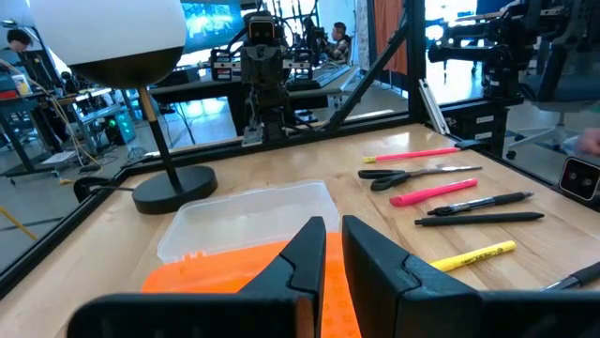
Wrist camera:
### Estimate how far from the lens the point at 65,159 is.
roughly 3.67 meters

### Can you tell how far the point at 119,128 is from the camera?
roughly 4.19 meters

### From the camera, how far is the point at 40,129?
roughly 3.71 meters

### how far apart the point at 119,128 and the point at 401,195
roughly 4.65 meters

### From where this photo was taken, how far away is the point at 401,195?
roughly 0.44 meters

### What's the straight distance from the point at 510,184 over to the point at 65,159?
roughly 4.55 meters

